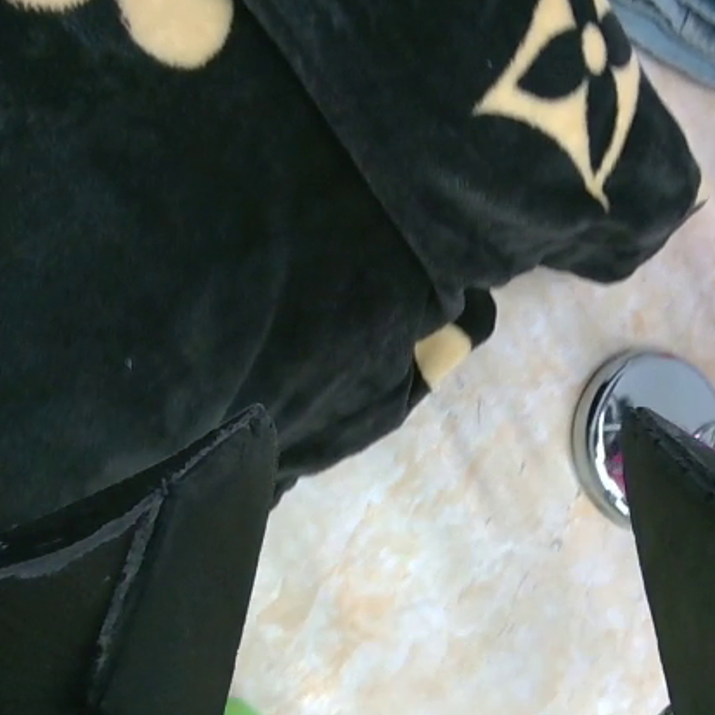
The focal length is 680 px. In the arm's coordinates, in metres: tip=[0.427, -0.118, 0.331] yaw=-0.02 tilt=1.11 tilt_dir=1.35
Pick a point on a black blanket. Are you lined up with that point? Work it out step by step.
Black blanket: pixel (212, 168)
Going straight down, the gripper lands at: (300, 452)
Error right in the image ≈ -0.053 m
Error up in the image ≈ 0.096 m
Image right, in the arm's axes = (cos(yaw), sin(yaw)) = (cos(-0.02), sin(-0.02)) = (1.000, -0.020)
Image up, in the arm's axes = (-sin(yaw), cos(yaw)) = (0.020, 1.000)
Move = error right × image right + error up × image up = -0.053 × (1.000, -0.020) + 0.096 × (0.020, 1.000) = (-0.051, 0.097) m
Target = tip + move = (0.427, -0.118) + (-0.051, 0.097) = (0.376, -0.021) m
Distance to move = √((-0.051)² + 0.097²) = 0.110 m
Lined up (within 0.02 m)? 0.110 ≥ 0.02, so no
